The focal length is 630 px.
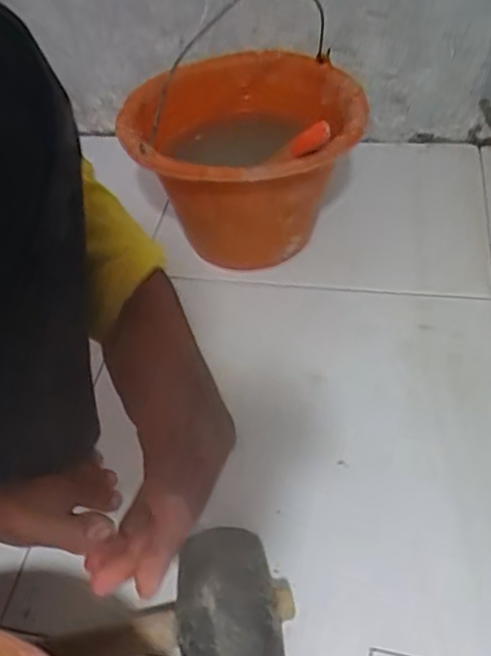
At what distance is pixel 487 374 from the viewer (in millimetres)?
652

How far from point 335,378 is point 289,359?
2.08 inches

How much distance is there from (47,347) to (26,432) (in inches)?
3.52

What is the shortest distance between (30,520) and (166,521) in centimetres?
23.3

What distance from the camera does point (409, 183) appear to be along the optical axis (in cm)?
101.8

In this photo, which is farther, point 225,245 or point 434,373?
point 225,245

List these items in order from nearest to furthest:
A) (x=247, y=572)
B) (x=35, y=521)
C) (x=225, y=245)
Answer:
(x=247, y=572), (x=35, y=521), (x=225, y=245)

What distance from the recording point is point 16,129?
0.317 meters

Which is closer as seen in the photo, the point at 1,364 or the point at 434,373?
the point at 1,364

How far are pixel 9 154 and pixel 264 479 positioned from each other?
1.259 feet

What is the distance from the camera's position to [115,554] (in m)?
0.353

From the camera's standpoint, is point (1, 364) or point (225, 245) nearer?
point (1, 364)

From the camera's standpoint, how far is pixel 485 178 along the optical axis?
3.143 feet

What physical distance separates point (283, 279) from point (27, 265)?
38.2 centimetres

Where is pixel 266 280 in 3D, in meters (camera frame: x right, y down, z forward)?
(0.024, -0.055, 0.731)

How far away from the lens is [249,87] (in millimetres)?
785

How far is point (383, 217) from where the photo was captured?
43.18 inches

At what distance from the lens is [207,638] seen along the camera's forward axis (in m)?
0.403

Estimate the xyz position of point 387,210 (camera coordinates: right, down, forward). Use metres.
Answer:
(0.238, -0.197, 1.080)

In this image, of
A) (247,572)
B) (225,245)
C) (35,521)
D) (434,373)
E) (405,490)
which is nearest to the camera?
(247,572)

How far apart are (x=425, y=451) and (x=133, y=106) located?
0.468 m

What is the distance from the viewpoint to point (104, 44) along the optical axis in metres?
0.885

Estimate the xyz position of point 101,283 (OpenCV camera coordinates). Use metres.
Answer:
(-0.083, -0.026, 0.365)
